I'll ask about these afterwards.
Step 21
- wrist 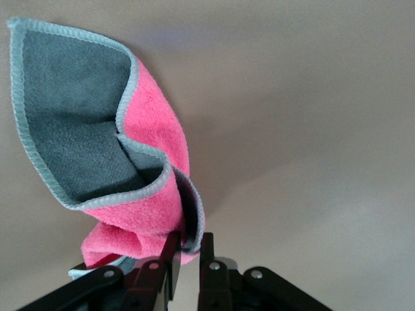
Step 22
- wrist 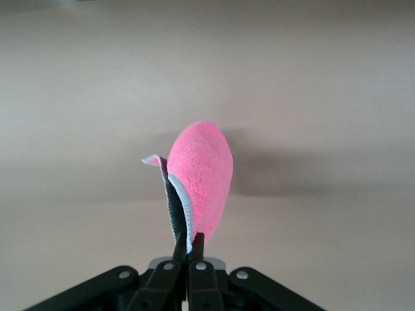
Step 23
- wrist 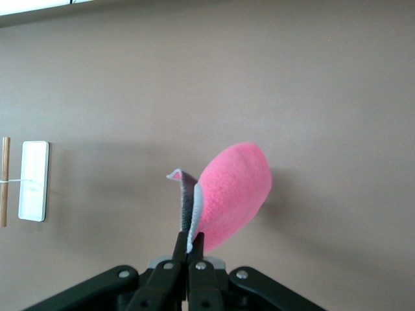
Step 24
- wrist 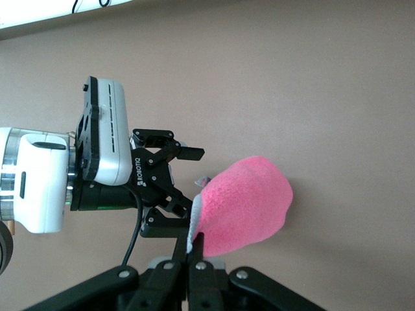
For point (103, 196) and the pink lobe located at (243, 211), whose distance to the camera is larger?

point (103, 196)

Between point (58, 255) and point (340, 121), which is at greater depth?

point (58, 255)

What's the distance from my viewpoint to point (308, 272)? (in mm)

478 mm

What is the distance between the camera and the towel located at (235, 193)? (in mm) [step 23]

193 mm

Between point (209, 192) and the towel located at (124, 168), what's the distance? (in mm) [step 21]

92 mm

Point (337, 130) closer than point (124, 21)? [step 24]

yes

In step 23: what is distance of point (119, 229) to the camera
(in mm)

646 mm

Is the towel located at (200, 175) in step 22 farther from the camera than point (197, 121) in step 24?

no

